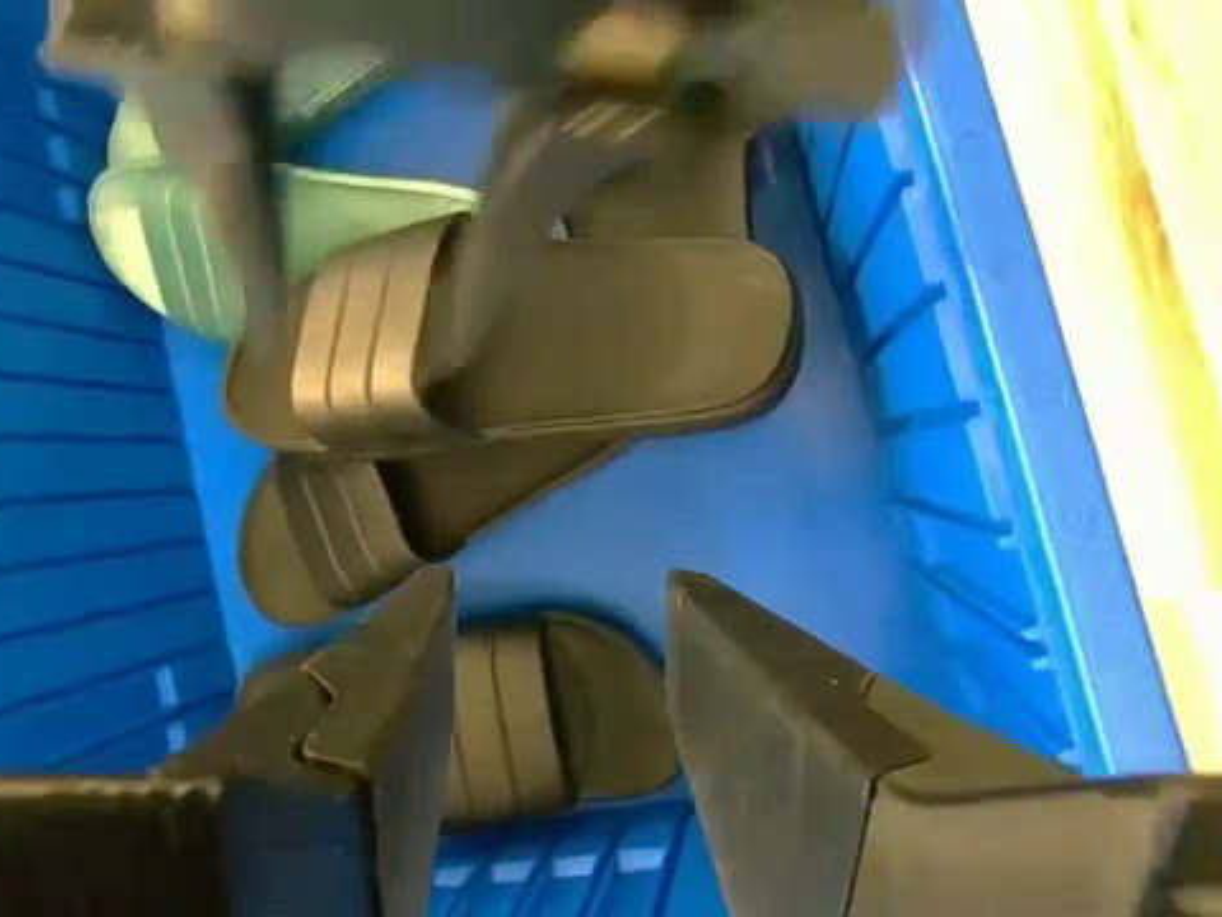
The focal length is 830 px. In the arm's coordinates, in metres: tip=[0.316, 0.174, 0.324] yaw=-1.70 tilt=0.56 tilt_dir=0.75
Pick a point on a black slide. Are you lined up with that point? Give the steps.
Black slide: pixel (518, 714)
Going straight down, the gripper lands at: (811, 498)
Error right in the image ≈ -0.130 m
Error up in the image ≈ -0.105 m
Image right, in the arm's axes = (cos(yaw), sin(yaw)) = (cos(-1.70), sin(-1.70)) = (-0.129, -0.992)
Image up, in the arm's axes = (-sin(yaw), cos(yaw)) = (0.992, -0.129)
Move = error right × image right + error up × image up = -0.130 × (-0.129, -0.992) + (-0.105) × (0.992, -0.129) = (-0.087, 0.143) m
Target = tip + move = (0.316, 0.174) + (-0.087, 0.143) = (0.229, 0.317) m
Length of the move = √((-0.087)² + 0.143²) = 0.167 m
Lined up (within 0.02 m)? 0.167 ≥ 0.02, so no
